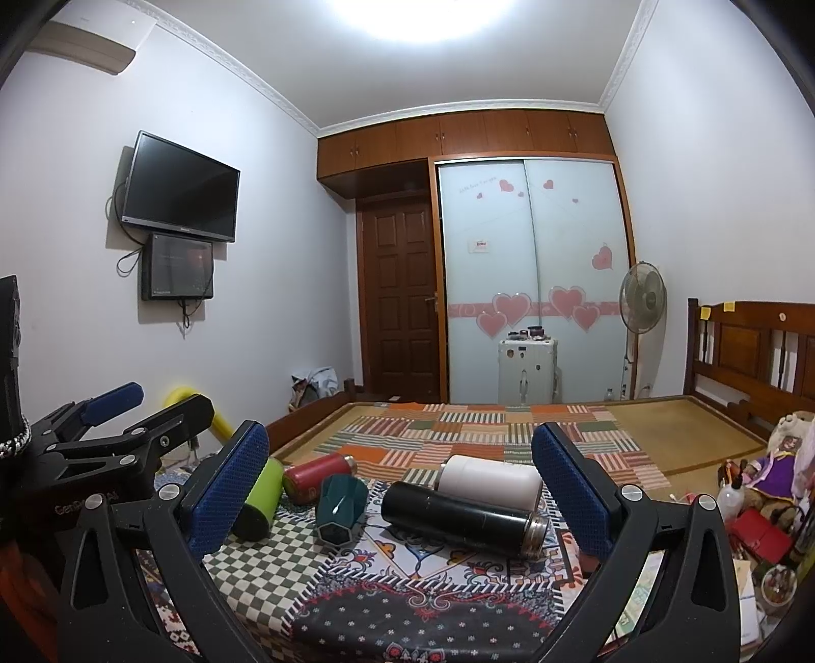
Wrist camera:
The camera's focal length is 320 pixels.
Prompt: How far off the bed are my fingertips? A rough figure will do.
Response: around 240 mm

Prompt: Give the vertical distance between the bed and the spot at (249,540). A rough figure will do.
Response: around 0 mm

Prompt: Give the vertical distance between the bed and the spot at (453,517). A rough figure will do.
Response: around 53 mm

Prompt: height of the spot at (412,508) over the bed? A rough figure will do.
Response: around 50 mm

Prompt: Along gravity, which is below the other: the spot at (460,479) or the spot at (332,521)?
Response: the spot at (332,521)

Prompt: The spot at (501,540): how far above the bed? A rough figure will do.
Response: around 43 mm

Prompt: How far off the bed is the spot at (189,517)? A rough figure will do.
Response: around 235 mm

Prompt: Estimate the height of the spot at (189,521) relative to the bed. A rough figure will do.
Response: around 234 mm

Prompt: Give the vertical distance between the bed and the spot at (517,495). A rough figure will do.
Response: around 61 mm

